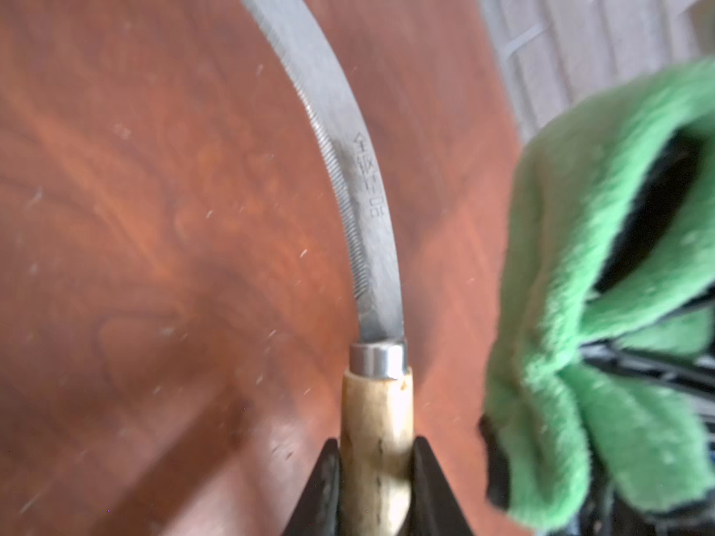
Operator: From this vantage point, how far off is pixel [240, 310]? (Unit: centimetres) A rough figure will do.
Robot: 12 centimetres from the camera.
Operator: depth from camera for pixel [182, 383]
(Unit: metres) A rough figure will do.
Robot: That's 0.11 metres.
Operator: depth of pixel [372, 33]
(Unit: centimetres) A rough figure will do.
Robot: Depth: 21 centimetres.
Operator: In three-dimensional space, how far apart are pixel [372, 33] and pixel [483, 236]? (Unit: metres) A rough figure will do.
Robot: About 0.17 metres apart.
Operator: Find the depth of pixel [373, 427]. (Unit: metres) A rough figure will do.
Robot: Around 0.07 metres.
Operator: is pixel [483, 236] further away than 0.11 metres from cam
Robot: yes
